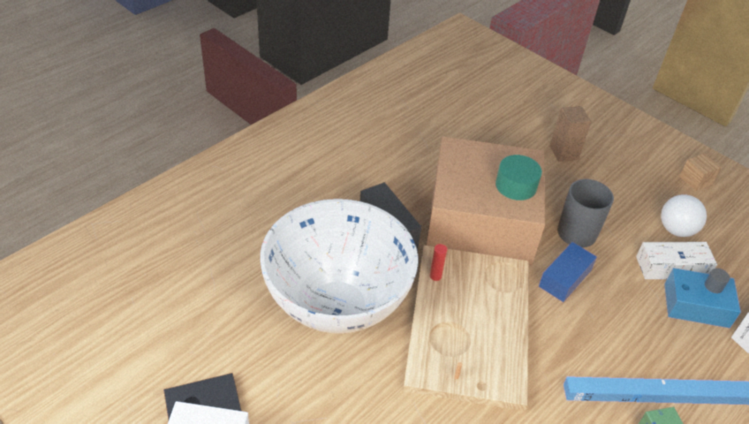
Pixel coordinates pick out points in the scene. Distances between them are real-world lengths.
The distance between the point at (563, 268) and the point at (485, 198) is 12.7 cm.
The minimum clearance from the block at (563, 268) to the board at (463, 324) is 1.5 cm.
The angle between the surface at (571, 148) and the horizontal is 90 degrees.
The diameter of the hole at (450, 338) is 4.7 cm.
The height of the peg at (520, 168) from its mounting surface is 2.9 cm.
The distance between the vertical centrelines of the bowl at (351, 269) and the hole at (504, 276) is 20.4 cm.
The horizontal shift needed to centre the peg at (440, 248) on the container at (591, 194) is 21.4 cm.
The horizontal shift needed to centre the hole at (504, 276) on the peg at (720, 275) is 24.6 cm.
